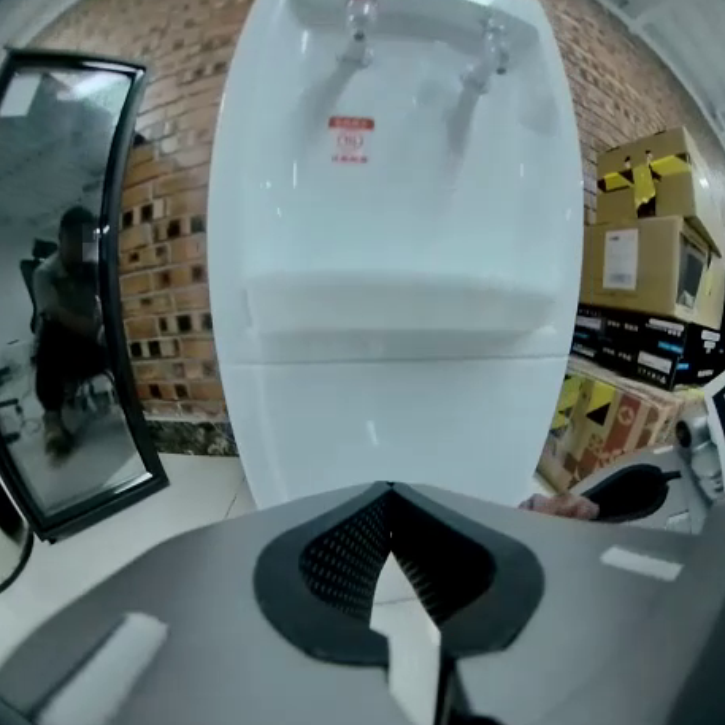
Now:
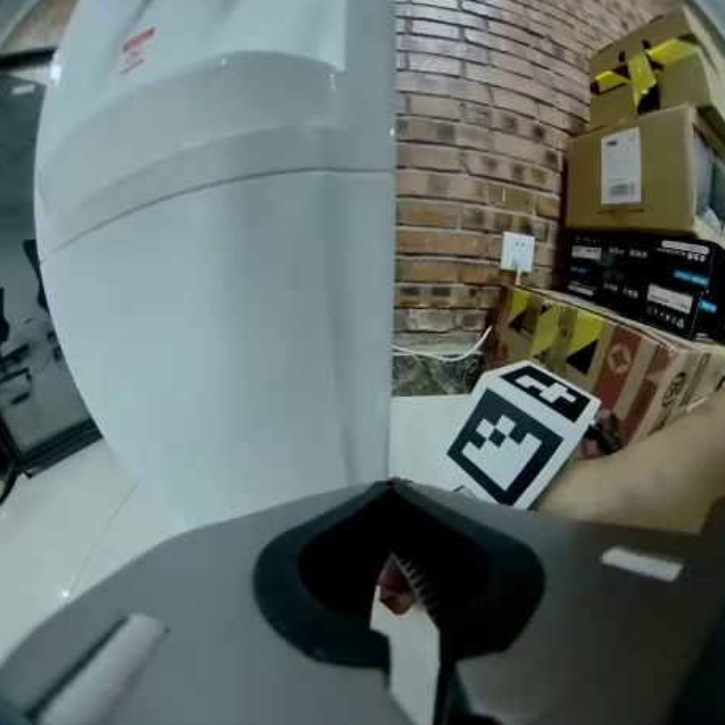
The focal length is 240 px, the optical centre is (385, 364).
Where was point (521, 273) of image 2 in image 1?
hidden
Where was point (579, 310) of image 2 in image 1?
[595, 380]
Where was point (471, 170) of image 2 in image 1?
hidden
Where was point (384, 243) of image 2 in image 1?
[557, 392]
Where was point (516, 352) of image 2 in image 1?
hidden
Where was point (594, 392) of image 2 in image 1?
[609, 439]
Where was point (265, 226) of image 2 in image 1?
[515, 386]
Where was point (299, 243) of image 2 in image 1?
[526, 395]
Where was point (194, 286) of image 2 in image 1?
[462, 419]
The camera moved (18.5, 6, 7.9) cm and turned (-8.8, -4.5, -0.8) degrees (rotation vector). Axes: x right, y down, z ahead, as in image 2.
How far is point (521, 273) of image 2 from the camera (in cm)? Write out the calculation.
Same point in image 1: hidden, so can't triangulate
Estimated depth ≈ 52.8 cm
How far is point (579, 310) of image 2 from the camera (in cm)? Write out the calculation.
Same point in image 1: (595, 380)
Lens distortion: too large to triangulate
Estimated depth ≈ 29.3 cm
